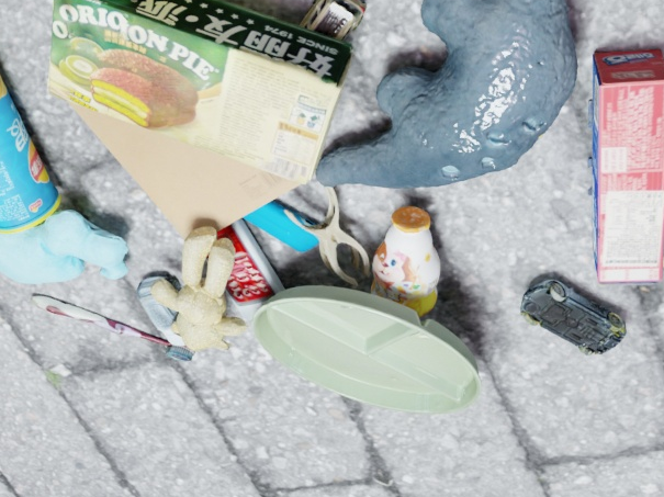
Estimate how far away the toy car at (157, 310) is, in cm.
104.8
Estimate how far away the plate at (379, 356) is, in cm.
97.8
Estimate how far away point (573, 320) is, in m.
0.938
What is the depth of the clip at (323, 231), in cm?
94.1
